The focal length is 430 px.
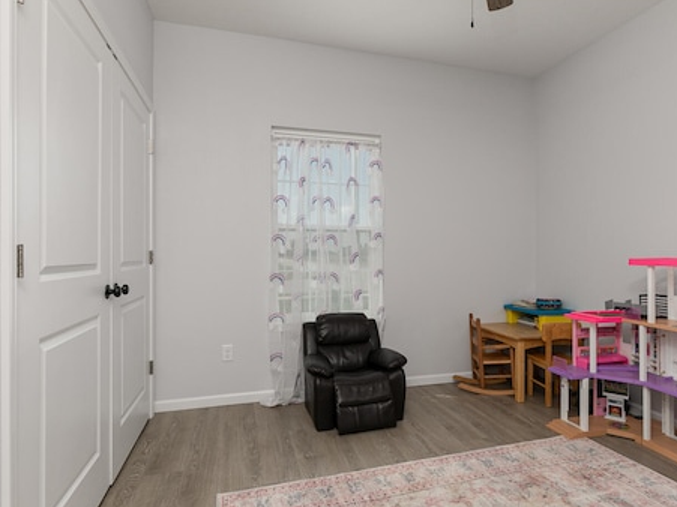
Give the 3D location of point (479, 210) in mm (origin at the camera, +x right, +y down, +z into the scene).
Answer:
(1388, -416, 4066)

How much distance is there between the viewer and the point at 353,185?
3.73 meters

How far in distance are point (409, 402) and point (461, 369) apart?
794mm

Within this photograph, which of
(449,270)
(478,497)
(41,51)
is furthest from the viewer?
(449,270)

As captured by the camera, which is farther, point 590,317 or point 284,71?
point 284,71

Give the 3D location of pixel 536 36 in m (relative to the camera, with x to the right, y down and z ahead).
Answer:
(1.64, -1.78, 3.39)

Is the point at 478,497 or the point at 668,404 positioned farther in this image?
the point at 668,404

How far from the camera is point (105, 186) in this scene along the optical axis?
2215 mm

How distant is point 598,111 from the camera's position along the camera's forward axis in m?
3.41

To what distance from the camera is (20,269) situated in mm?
1387

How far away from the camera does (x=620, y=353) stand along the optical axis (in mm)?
2977

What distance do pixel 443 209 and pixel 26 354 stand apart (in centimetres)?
332

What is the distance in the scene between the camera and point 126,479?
7.81 ft

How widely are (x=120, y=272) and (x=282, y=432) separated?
1469 mm

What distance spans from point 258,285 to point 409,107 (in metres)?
2.09

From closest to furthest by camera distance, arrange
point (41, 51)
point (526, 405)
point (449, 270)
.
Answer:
1. point (41, 51)
2. point (526, 405)
3. point (449, 270)

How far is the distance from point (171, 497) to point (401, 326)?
2.24 meters

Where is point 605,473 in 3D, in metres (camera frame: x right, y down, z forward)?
(1.48, 1.21, 2.23)

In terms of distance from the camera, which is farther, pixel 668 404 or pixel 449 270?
pixel 449 270

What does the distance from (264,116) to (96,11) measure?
5.31ft

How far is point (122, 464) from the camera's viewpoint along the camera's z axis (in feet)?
8.23

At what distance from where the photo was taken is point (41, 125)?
5.06 feet

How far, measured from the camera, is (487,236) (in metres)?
4.08
